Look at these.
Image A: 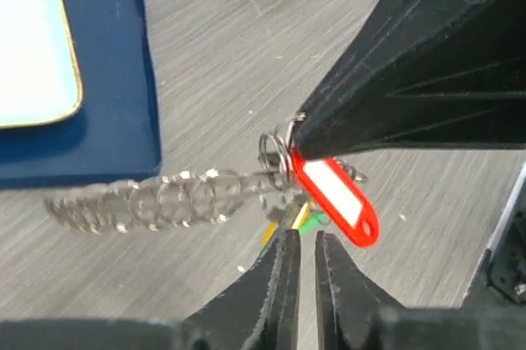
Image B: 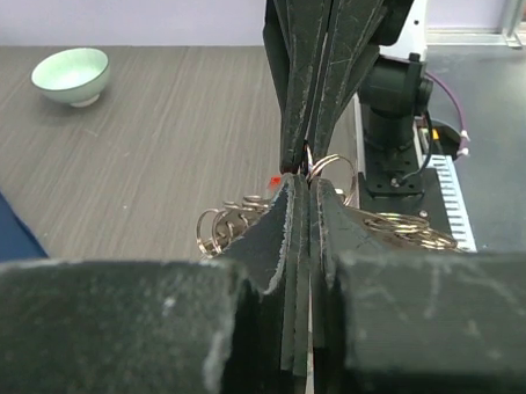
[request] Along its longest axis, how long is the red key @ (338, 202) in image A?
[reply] The estimated length of the red key @ (338, 202) in image A is 3.8 cm.
